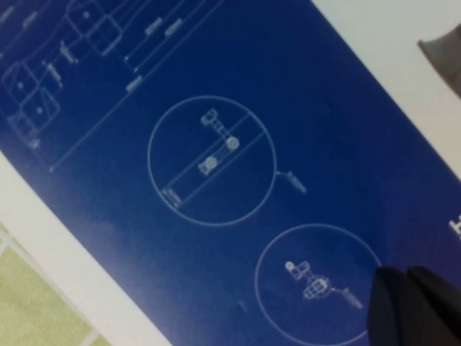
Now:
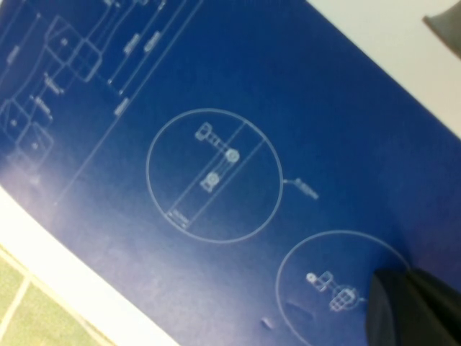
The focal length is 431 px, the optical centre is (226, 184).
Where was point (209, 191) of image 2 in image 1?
[206, 174]
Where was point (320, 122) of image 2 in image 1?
[317, 122]
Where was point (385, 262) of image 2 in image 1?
[359, 257]
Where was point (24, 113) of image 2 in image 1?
[33, 77]
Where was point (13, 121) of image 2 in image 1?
[20, 83]
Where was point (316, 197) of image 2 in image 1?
[304, 191]
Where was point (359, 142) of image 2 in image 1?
[350, 145]
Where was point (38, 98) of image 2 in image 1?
[50, 64]
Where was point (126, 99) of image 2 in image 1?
[140, 76]
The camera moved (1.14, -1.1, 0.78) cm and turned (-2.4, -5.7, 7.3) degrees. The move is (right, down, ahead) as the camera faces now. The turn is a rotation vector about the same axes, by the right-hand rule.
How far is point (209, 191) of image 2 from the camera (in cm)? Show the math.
In image 1: (206, 174)
Lens distortion: small
Corrected for the turn = (206, 174) rotated by (2.4, 5.7, -7.3) degrees = (247, 156)
Parallax in x = 247 - 209 = 38 px
Pixels from centre = 247 - 226 = 21 px
Depth = (focal length · move right - pixels from centre · move ahead) / parallax = (431 · 1.14 - 21 · 0.78) / 38 = (491.34 - 16.38) / 38 = 474.96 / 38 = 12.5 cm
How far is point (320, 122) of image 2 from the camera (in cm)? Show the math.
In image 1: (317, 122)
Lens distortion: small
Corrected for the turn = (317, 122) rotated by (2.4, 5.7, -7.3) degrees = (353, 87)
Parallax in y = 87 - 122 = -35 px
Pixels from centre = 87 - 184 = -97 px
Depth = (focal length · move down - pixels from centre · move ahead) / parallax = (431 · (-1.1) - (-97) · 0.78) / (-35) = (-474.1 - (-75.66)) / (-35) = -398.44 / (-35) = 11.4 cm
